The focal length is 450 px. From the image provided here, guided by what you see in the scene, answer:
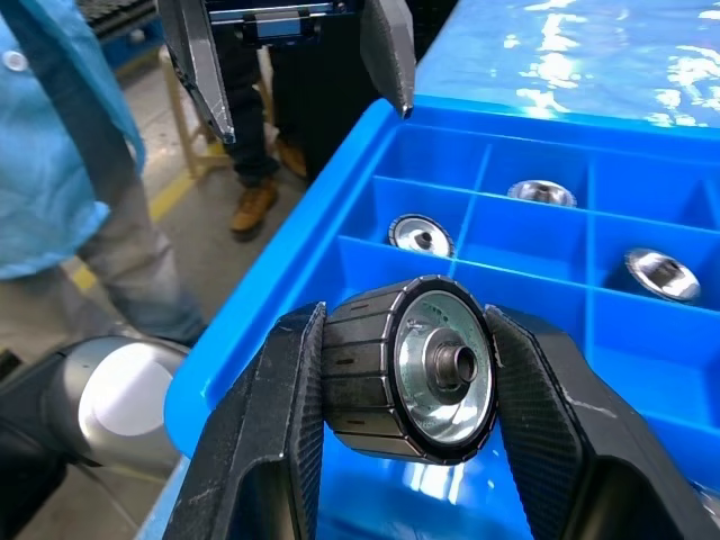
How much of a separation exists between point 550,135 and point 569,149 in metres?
0.01

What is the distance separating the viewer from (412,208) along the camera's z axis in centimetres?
23.1

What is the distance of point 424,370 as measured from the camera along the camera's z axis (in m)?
0.08

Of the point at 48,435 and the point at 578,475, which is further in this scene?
the point at 48,435

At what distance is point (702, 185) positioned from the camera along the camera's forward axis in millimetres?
215

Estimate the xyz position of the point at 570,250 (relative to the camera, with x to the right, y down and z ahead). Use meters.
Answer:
(0.105, -0.010, 0.214)

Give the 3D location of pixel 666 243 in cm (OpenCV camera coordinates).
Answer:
(14.0, -1.2, 19.7)

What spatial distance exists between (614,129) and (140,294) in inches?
32.05

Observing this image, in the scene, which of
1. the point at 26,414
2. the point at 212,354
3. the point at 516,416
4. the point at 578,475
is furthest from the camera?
the point at 26,414

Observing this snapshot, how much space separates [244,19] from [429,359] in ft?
0.52

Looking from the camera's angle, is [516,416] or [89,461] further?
[89,461]

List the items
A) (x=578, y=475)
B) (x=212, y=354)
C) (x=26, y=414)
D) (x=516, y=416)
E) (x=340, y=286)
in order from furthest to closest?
(x=26, y=414) → (x=340, y=286) → (x=212, y=354) → (x=516, y=416) → (x=578, y=475)

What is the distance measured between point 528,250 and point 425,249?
2.22 inches

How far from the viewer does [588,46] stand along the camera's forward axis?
0.43m

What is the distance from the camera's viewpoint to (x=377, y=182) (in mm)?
230

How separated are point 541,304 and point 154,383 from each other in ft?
0.91

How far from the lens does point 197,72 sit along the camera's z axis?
0.484ft

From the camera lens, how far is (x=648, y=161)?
220 mm

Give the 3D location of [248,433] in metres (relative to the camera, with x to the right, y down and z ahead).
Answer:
(-0.015, 0.023, 0.062)

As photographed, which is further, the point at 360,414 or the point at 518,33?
the point at 518,33

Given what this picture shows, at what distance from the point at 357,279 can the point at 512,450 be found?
13.1cm

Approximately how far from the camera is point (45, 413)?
295 millimetres

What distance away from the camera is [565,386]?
0.219ft
